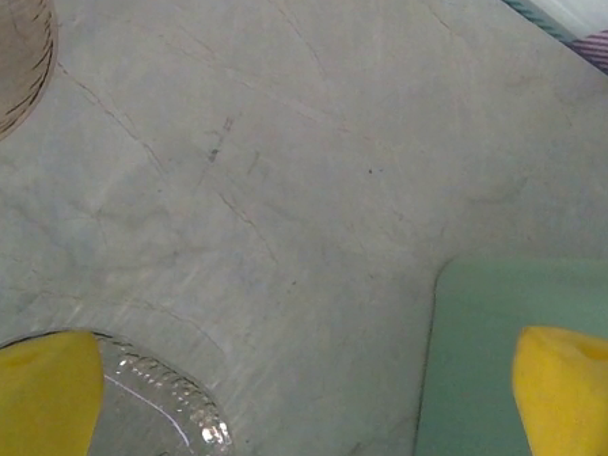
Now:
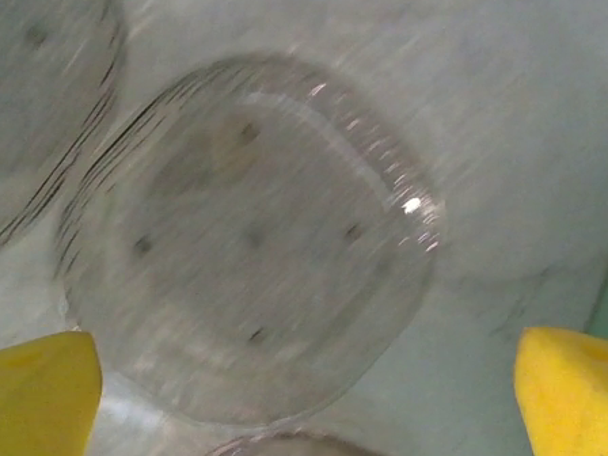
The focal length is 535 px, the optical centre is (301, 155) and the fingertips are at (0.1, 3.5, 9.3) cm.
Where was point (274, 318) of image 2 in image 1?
out of view
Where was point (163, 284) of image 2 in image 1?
out of view
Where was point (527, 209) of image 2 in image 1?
[326, 396]
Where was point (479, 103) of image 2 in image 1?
[263, 313]
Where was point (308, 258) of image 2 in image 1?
out of view
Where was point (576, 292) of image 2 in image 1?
out of view
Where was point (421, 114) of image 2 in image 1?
[209, 336]
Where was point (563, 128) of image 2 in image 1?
[345, 315]
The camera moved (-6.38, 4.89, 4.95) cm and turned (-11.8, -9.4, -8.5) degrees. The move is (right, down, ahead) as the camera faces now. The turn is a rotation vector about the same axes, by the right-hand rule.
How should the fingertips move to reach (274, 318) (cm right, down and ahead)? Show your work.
Same point in image 1: out of view, so can't triangulate
Estimated depth ≈ 23.6 cm
Right of the camera = (x - centre x) · depth / focal length = (274 - 301) · 23.6 / 535 = -1.2 cm
Down from the camera = (y - centre y) · depth / focal length = (318 - 155) · 23.6 / 535 = 7.2 cm
Offset = (right, down, depth) - fingertips = (-1.2, 7.2, 23.6) - (0.1, 3.5, 9.3) = (-1.3, 3.7, 14.3) cm
Is that point where the fingertips would close? no
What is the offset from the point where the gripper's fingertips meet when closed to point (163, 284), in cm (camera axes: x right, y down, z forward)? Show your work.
Same point in image 1: out of view, so can't triangulate
Estimated depth ≈ 21.9 cm
Right of the camera = (x - centre x) · depth / focal length = (163 - 301) · 21.9 / 535 = -5.6 cm
Down from the camera = (y - centre y) · depth / focal length = (284 - 155) · 21.9 / 535 = 5.3 cm
Offset = (right, down, depth) - fingertips = (-5.6, 5.3, 21.9) - (0.1, 3.5, 9.3) = (-5.7, 1.8, 12.6) cm
Is that point where the fingertips would close? no
